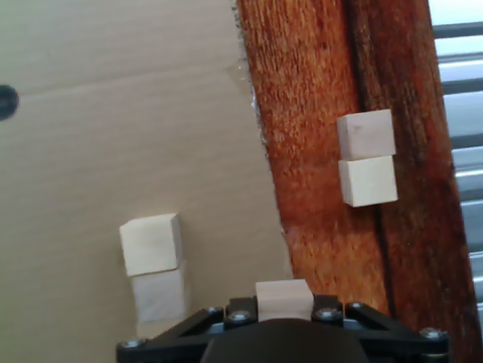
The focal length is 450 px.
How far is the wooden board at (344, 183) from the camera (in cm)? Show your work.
True size: about 13.1 cm
Edge pixels: (276, 195), (453, 166)
Size in the image = sqrt((453 - 276)^2 + (195 - 166)^2) = 179 px
Depth = focal length * true size / size in the image = 450 * 13.1 / 179 = 32.9 cm
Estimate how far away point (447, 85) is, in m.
0.329
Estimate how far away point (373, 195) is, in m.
0.295
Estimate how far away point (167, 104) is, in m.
0.300
